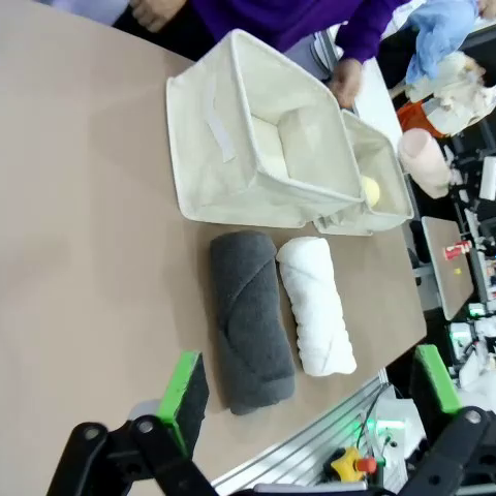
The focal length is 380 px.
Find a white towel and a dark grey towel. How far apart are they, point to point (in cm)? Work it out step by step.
White towel: pixel (306, 262), depth: about 54.0 cm
Dark grey towel: pixel (257, 367), depth: about 40.3 cm
Gap in the image plane: about 12.6 cm
Depth gap = 54.0 - 40.3 = 13.7 cm
Distance = sqrt(gap in the image plane^2 + depth gap^2) = sqrt(12.6^2 + 13.7^2) = 18.6 cm
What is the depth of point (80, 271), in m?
0.32
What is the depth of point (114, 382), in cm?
31.4
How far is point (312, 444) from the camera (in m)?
0.77
